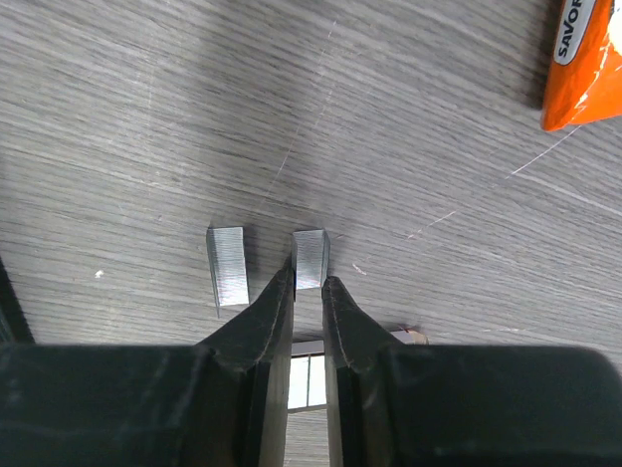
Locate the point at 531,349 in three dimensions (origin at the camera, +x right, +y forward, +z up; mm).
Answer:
(19, 34, -10)

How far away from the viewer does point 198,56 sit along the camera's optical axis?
10.6 centimetres

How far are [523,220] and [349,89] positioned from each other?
93 millimetres

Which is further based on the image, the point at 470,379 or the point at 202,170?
the point at 202,170

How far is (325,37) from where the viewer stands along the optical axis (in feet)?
0.356

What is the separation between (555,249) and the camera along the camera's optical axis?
0.168 meters

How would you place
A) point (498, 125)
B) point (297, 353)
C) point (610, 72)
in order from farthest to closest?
point (297, 353) → point (498, 125) → point (610, 72)

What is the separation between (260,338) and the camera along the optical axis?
0.084 m

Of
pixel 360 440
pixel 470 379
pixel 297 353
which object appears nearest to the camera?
pixel 470 379

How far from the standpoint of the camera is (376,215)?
144 mm

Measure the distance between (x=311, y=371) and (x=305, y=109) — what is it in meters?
0.115

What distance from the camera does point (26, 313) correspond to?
0.142 m

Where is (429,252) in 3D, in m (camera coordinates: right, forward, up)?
(0.048, 0.158, -0.008)

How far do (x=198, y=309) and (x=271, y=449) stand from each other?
3.49 inches

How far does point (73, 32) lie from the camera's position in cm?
9.8

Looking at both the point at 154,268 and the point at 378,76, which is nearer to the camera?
the point at 378,76

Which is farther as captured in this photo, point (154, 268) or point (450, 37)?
point (154, 268)

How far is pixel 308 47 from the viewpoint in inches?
4.30

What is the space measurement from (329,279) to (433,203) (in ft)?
0.159

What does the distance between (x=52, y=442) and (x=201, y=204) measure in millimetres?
106

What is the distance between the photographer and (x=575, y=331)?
0.670 feet

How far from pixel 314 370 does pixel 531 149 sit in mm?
126

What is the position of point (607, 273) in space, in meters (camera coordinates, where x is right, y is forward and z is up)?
(0.142, 0.183, -0.019)
